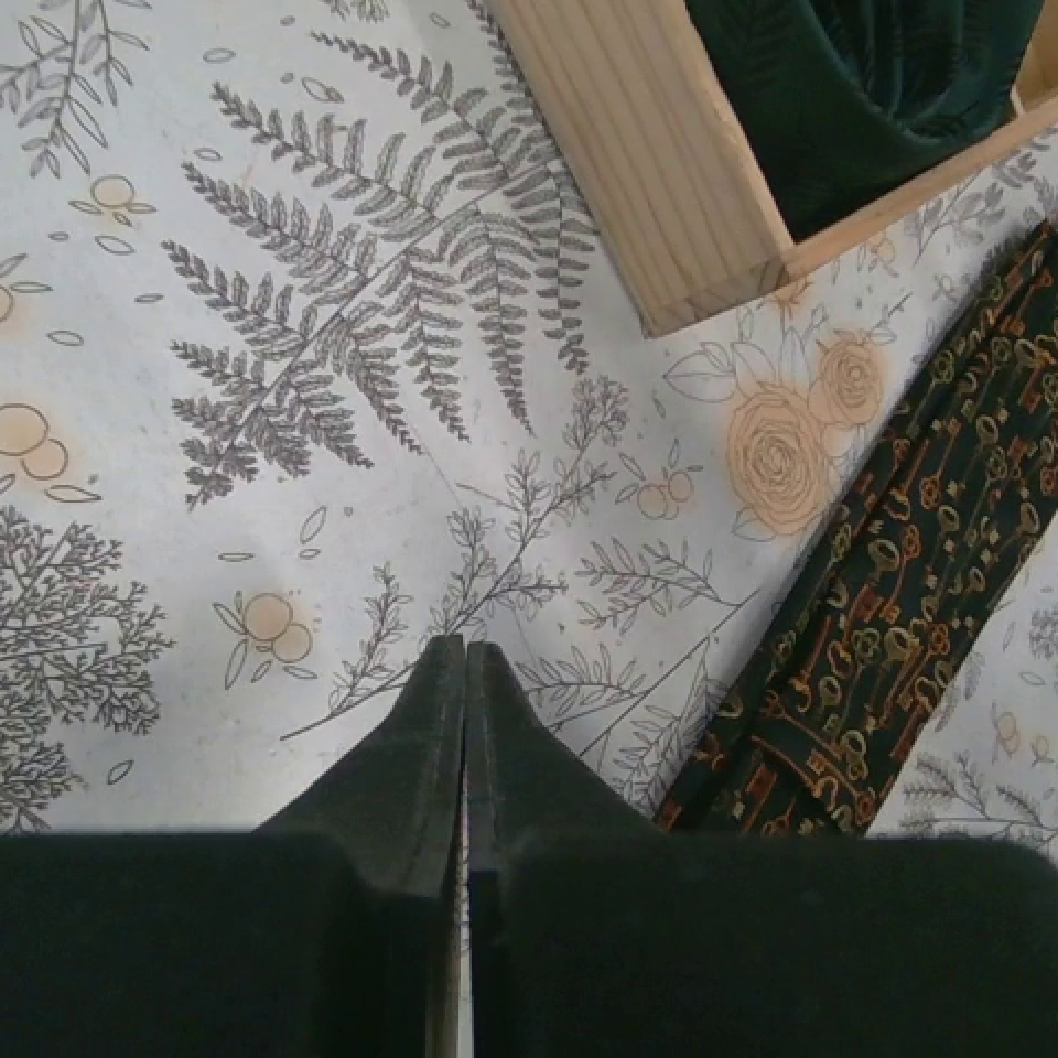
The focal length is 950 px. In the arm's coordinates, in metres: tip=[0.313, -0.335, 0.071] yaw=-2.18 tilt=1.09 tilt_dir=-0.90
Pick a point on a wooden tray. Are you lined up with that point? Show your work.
Wooden tray: at (613, 60)
Spot straight below the gripper: (333, 662)
Offset right in the image ≈ 0.050 m
Offset up in the image ≈ 0.137 m
Image right, in the arm's axes = (cos(yaw), sin(yaw)) = (cos(-2.18), sin(-2.18)) = (-0.572, -0.820)
Image up, in the arm's axes = (-sin(yaw), cos(yaw)) = (0.820, -0.572)
Move = offset right × image right + offset up × image up = 0.050 × (-0.572, -0.820) + 0.137 × (0.820, -0.572) = (0.084, -0.119) m
New position = tip + move = (0.313, -0.335) + (0.084, -0.119) = (0.397, -0.454) m
Distance to move = √(0.084² + (-0.119)²) = 0.146 m
Lined up (within 0.02 m)? 0.146 ≥ 0.02, so no
